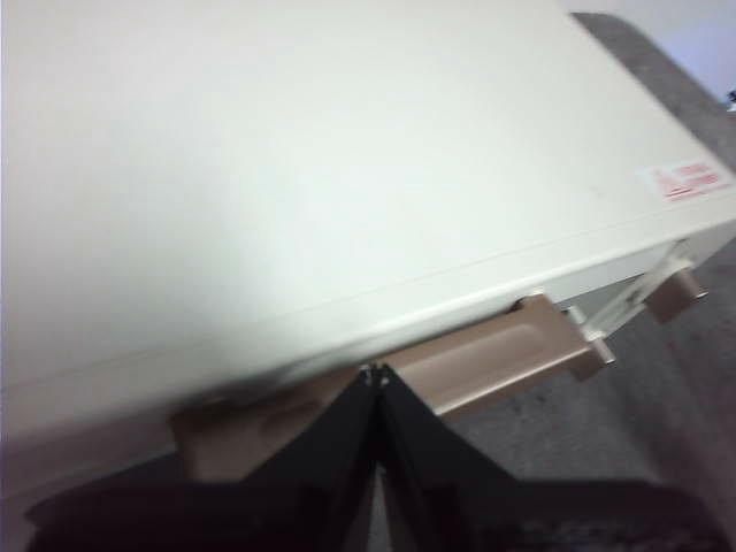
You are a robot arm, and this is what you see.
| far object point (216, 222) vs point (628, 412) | point (628, 412) |
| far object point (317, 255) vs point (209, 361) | point (317, 255) |
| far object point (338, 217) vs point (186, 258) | point (338, 217) |
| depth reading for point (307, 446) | 3.5 inches |
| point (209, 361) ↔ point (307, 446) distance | 2.0 inches |
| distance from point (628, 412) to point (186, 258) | 15.0 inches |
